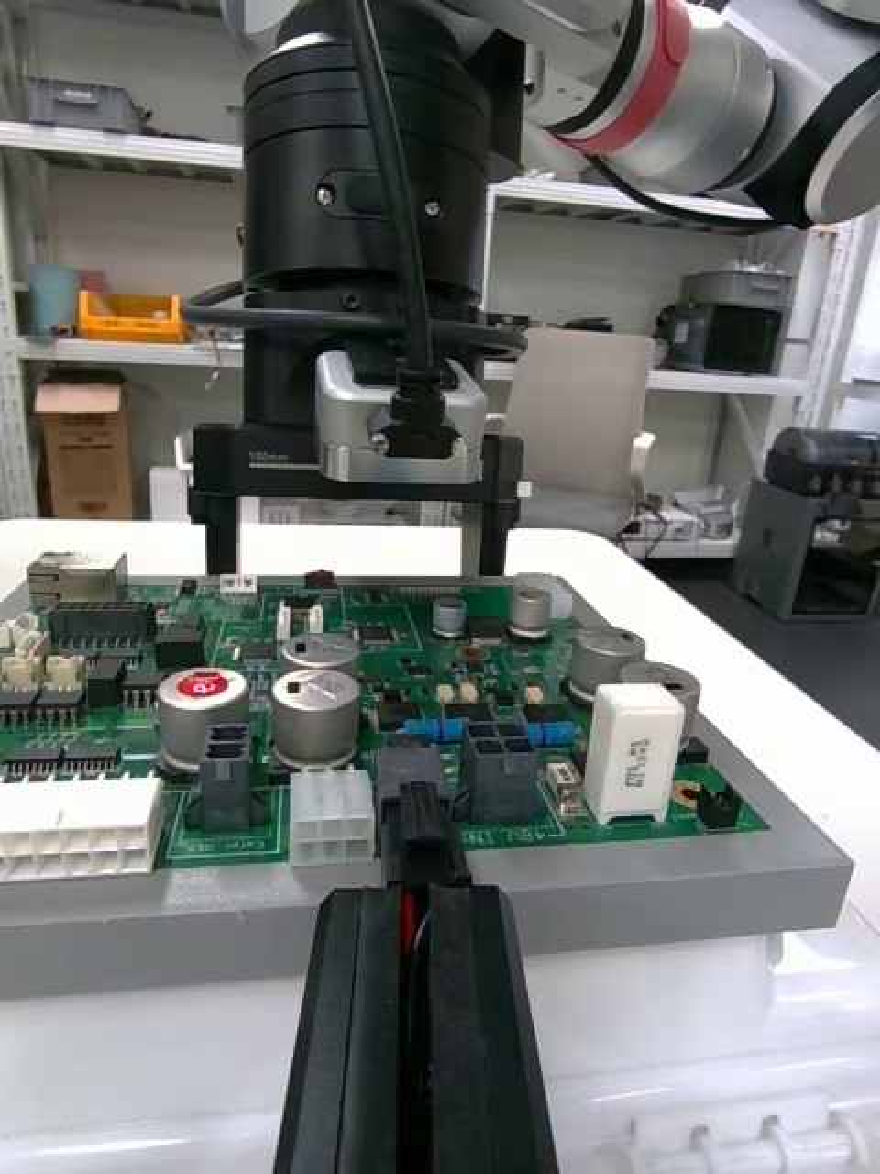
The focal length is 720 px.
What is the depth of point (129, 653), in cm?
19.9
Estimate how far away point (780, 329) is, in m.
2.708
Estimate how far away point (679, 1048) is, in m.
0.141
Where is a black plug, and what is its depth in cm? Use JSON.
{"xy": [420, 835], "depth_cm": 11.6}
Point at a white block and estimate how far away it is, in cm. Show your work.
Location: (633, 753)
Edge pixels: (624, 818), (642, 685)
Size in pixels = √((642 - 624)² + (818 - 685)²) = 134 px
Real size ≈ 2.6 cm
Distance = focal length · real size / size in pixels = 720 · 2.6 / 134 = 14.0 cm
